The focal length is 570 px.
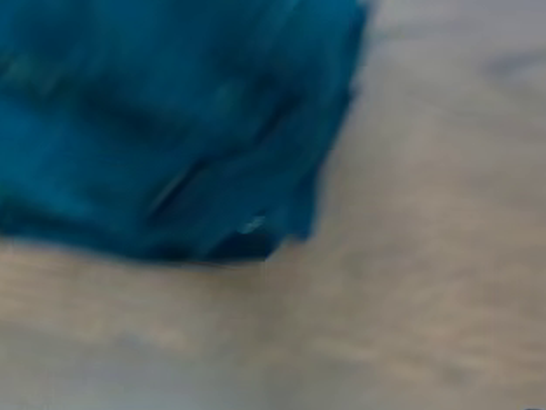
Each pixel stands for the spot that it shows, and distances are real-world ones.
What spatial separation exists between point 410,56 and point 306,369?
261 millimetres

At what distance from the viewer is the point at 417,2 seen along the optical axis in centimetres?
48.6

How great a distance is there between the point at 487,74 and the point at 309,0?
0.584 ft

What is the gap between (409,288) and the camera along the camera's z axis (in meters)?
0.401

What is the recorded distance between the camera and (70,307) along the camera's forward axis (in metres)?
0.366

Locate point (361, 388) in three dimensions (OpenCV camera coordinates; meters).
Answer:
(0.059, 0.122, 0.374)

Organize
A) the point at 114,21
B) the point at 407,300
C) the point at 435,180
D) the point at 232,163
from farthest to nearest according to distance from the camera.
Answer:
the point at 435,180, the point at 407,300, the point at 114,21, the point at 232,163

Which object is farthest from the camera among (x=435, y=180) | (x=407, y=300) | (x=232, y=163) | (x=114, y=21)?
(x=435, y=180)

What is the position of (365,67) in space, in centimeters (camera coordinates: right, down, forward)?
(7.2, -10.8, 45.9)

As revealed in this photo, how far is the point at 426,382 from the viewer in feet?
1.248

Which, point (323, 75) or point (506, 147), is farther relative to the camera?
point (506, 147)

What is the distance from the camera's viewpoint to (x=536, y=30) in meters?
0.491

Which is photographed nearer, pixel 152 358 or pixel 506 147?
pixel 152 358

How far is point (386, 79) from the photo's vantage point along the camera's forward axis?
45.7cm

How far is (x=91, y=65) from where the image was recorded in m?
0.362

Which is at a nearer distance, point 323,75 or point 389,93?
point 323,75

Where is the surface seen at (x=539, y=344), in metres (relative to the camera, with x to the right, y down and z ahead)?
(0.186, 0.098, 0.400)

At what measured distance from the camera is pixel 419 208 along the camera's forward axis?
424 millimetres

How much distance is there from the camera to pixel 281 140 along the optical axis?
36.1 cm

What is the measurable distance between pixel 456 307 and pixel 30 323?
0.953 feet

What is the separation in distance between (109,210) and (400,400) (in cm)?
22.7

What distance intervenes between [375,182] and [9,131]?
25.4 cm

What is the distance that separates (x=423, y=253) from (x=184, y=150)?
0.188m
